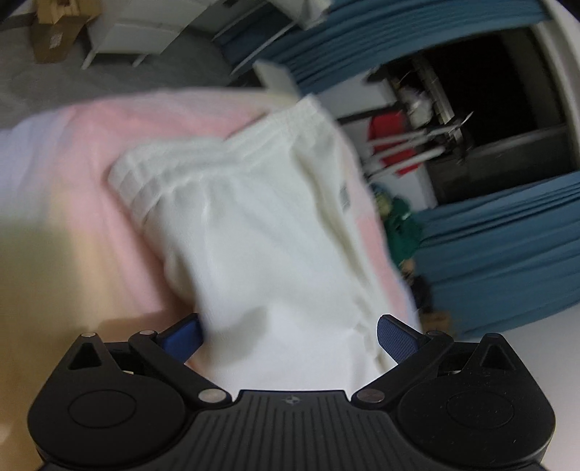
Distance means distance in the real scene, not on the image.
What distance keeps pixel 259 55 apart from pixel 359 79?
71.6cm

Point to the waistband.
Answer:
[232,145]

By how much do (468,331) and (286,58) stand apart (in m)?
2.717

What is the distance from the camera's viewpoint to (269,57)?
1.502m

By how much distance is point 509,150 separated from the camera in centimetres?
150.9

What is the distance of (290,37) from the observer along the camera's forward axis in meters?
1.378

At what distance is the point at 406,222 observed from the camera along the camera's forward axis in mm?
1606

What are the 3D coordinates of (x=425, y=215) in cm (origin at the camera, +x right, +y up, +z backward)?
(98.1, 27.9, -177.9)

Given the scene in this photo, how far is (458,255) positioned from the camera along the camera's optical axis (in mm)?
1806

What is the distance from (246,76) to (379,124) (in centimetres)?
75.8

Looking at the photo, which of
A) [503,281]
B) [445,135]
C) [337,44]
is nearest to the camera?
[445,135]

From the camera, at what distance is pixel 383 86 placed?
58.73 inches

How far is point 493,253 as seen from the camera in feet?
5.492

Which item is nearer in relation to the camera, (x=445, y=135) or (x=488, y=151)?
(x=445, y=135)

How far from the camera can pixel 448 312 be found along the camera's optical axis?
2.023 meters

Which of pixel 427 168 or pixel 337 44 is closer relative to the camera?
pixel 337 44

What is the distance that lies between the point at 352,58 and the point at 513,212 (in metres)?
1.589

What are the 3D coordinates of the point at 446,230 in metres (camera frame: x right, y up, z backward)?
(1.158, 0.172, -1.767)
